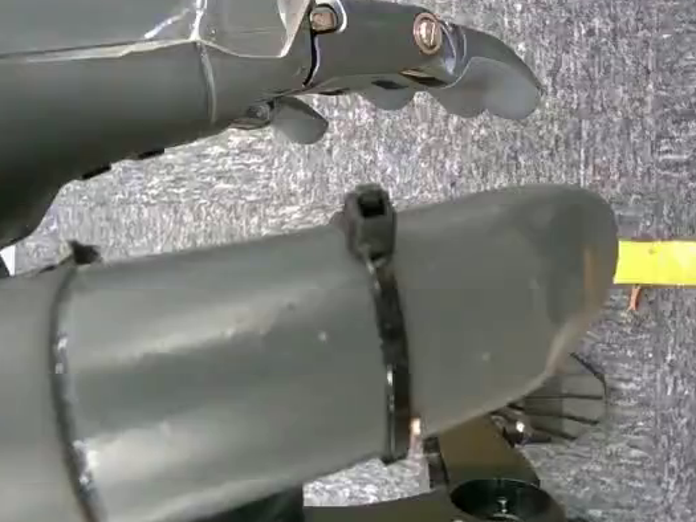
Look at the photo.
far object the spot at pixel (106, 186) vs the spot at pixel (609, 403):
The spot at pixel (106, 186).
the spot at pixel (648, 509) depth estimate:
0.566 meters.
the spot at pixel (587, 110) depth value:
0.581 meters.
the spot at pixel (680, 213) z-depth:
0.539 meters.
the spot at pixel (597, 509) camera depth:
0.594 meters.
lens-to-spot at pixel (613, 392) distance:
0.579 meters.
